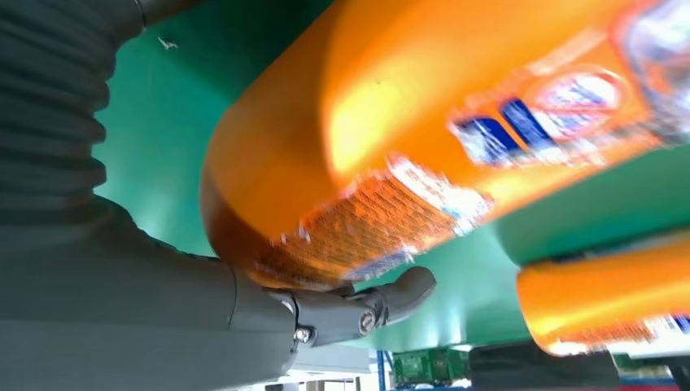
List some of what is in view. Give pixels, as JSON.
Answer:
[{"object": "bottle", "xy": [423, 122]}]

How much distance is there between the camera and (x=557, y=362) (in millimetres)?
703

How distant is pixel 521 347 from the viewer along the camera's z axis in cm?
73.9
